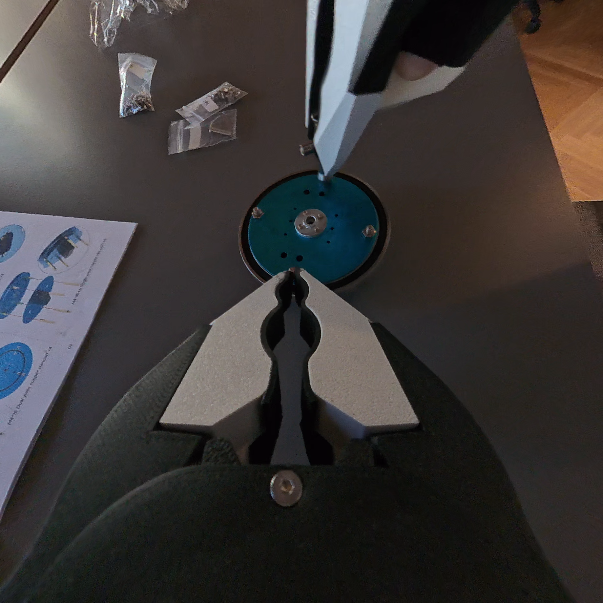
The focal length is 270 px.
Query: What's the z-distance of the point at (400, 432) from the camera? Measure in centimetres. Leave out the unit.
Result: 6.5
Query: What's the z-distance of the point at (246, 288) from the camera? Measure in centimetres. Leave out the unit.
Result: 18.8
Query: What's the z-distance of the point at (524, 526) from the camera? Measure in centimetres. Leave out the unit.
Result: 5.0
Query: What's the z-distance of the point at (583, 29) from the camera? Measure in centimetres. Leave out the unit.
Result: 189.2
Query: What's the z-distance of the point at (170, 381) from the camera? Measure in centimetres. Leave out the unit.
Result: 7.5
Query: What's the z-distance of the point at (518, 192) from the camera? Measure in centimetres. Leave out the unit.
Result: 18.9
